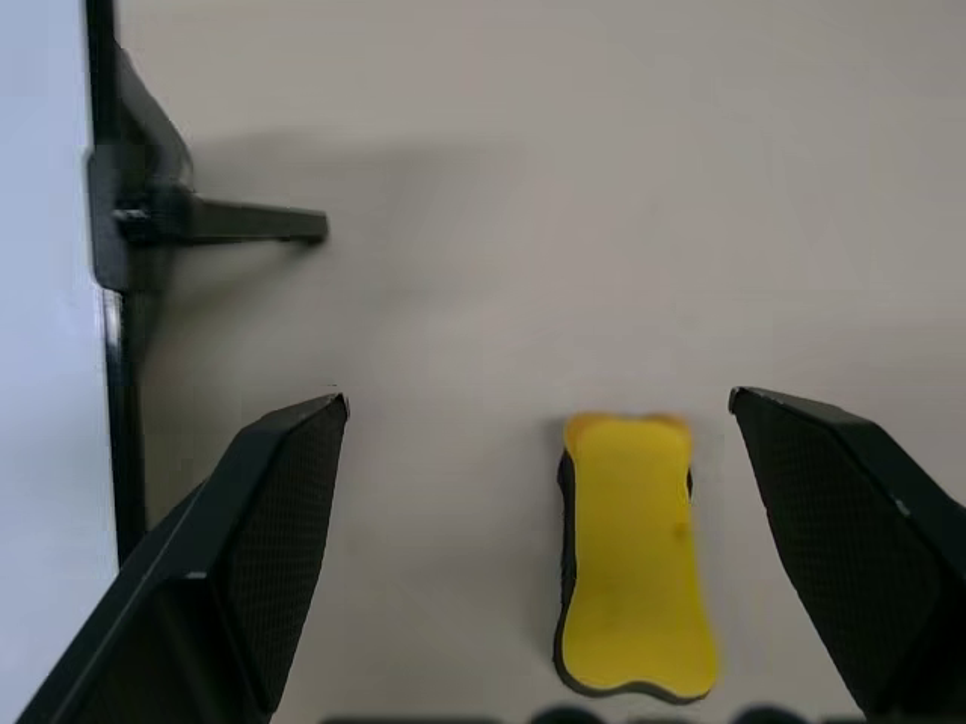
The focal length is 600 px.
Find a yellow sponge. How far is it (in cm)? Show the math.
Pixel: (631, 626)
Endpoints: (634, 690), (641, 419)
Apparent size = √((641 − 634)² + (690 − 419)²) = 271 px
True size ≈ 7.6 cm
Depth = focal length × true size / apparent size = 600 × 7.6 / 271 = 16.8 cm
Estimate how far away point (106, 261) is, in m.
0.133
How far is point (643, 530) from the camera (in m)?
0.171
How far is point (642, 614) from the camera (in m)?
0.161
